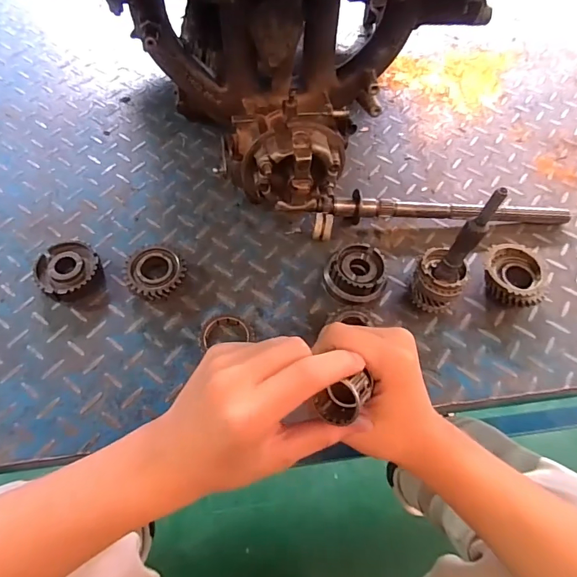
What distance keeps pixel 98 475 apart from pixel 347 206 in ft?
1.250

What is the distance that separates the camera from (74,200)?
0.523 metres

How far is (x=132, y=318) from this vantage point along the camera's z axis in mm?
454

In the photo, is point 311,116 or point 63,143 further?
point 63,143

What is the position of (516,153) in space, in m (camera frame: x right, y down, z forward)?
(0.324, -0.193, 0.616)

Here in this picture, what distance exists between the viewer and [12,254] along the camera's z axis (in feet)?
1.564

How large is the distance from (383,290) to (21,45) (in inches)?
27.98

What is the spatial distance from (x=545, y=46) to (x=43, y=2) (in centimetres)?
89.2

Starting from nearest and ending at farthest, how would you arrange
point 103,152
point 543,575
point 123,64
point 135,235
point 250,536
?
point 543,575 → point 135,235 → point 103,152 → point 123,64 → point 250,536

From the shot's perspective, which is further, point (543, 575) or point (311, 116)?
point (311, 116)

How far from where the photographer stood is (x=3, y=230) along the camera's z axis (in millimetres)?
492

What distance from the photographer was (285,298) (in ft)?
1.578

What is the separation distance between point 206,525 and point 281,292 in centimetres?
73.7

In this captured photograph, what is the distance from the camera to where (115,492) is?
258mm

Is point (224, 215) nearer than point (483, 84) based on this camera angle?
Yes

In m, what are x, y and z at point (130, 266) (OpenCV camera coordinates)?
(-0.173, -0.025, 0.450)

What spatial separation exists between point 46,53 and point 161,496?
0.722 meters

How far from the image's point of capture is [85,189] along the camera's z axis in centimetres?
53.3

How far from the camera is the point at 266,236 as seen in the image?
0.518 meters

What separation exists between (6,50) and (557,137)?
87.5cm

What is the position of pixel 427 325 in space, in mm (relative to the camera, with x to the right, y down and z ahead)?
(153, 40, 484)

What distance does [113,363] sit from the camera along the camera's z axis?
0.427 meters

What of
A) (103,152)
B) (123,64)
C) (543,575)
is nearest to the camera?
(543,575)
